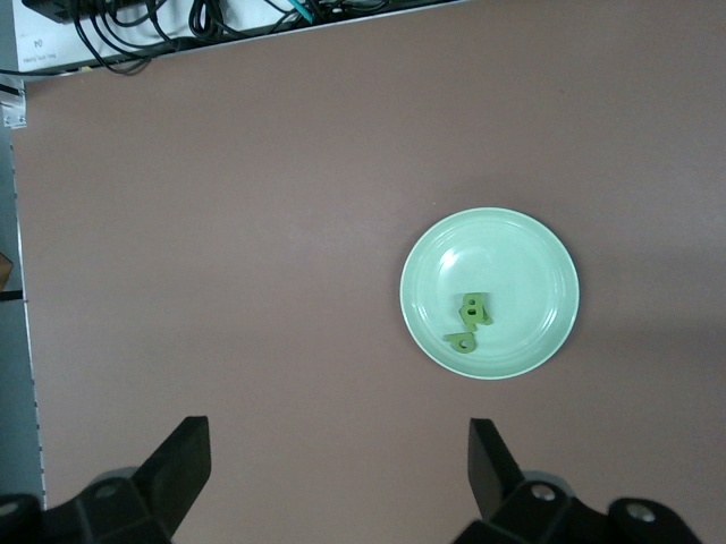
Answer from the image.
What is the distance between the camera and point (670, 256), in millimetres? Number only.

474

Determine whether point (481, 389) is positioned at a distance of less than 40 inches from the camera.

yes

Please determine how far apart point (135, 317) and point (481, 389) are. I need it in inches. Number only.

20.6

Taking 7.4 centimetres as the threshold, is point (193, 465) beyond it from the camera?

yes

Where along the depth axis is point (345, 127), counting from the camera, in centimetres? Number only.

56.4

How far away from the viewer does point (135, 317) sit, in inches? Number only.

26.7

